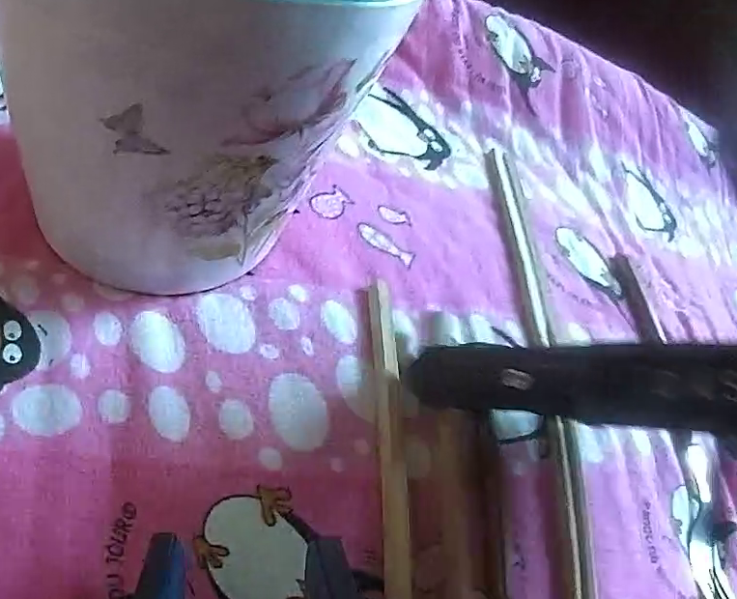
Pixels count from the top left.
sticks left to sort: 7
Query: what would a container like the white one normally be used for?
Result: holding or storing things
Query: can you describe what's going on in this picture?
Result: a pink cloth with cartoon penguins and white spots is spread out under a big white decorated container. several long thin sticks lie on the cloth, and a dark handle-like object reaches in from the right. the tips of a gripper show at the bottom edge.
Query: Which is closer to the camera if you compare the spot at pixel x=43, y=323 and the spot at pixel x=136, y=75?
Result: The spot at pixel x=136, y=75.
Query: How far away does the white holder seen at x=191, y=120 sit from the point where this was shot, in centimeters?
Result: 12.3 centimeters.
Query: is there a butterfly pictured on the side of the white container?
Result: yes, there's a butterfly on its side.
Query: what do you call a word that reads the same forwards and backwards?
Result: it's called a palindrome.
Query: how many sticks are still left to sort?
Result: 7 sticks
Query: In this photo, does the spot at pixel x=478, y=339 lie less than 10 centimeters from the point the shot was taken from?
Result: No.
